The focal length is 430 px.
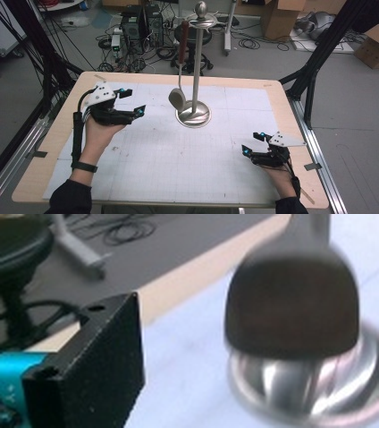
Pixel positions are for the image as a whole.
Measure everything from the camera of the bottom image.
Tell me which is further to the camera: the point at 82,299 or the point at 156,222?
the point at 156,222

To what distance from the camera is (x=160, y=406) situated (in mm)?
356

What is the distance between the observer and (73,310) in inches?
55.44

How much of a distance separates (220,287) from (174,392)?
0.517 ft

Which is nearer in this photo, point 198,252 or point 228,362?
point 228,362

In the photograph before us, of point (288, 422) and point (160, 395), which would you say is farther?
point (160, 395)

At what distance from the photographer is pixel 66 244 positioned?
6.282ft

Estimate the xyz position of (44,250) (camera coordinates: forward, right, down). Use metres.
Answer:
(1.133, -0.357, -0.176)

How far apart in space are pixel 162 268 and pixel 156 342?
138.3cm

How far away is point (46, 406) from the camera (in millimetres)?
71

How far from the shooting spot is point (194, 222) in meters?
2.08

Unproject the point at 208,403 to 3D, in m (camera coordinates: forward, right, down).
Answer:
(0.352, 0.016, 0.065)

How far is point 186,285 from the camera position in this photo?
1.631 feet

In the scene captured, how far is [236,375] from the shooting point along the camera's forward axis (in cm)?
36.4

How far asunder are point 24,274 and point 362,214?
0.84 metres

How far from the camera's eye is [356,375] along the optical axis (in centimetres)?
33.9
